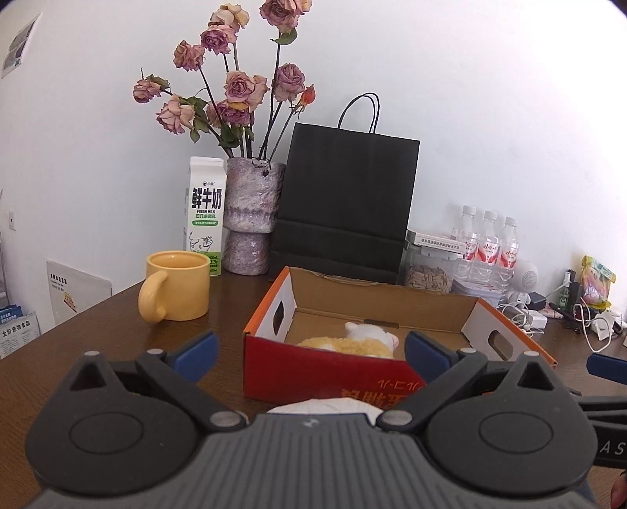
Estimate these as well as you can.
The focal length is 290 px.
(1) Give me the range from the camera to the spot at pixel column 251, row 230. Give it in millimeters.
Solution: Around 575 millimeters.
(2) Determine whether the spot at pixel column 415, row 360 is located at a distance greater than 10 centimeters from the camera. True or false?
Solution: True
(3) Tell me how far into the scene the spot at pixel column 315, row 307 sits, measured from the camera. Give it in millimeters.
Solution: Roughly 461 millimeters.
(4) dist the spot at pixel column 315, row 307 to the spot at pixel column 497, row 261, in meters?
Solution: About 0.47 meters, straight-line.
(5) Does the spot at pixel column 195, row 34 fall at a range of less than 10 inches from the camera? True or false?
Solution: False
